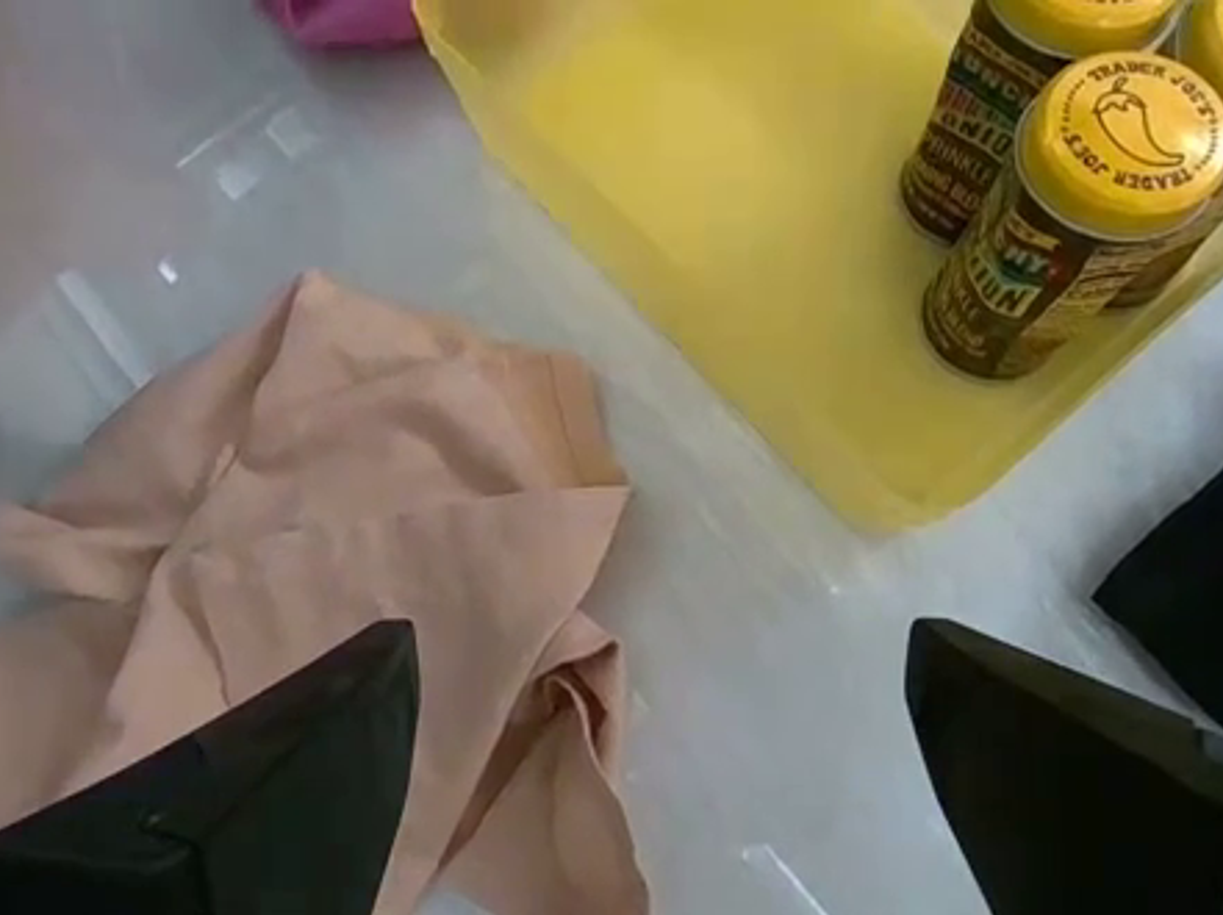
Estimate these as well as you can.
(1) What size is the yellow-lidded spice jar at (1116, 170) along its longest edge, in meters?
Solution: 0.111m
(2) Tell me the distance from the viewpoint to the tan cloth at (353, 475). Give it in meters.
Solution: 0.303m
